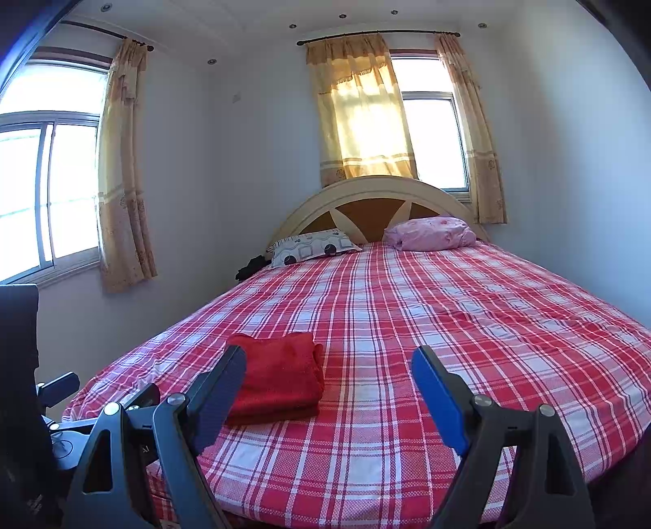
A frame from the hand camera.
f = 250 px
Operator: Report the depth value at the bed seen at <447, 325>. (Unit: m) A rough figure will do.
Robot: 0.57 m
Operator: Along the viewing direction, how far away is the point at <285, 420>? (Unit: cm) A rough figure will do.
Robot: 35 cm
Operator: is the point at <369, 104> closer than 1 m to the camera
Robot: no
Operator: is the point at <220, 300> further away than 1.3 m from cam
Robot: no
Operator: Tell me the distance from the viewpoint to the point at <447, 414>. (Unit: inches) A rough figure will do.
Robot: 3 in
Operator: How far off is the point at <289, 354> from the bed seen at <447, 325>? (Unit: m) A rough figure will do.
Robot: 0.39 m
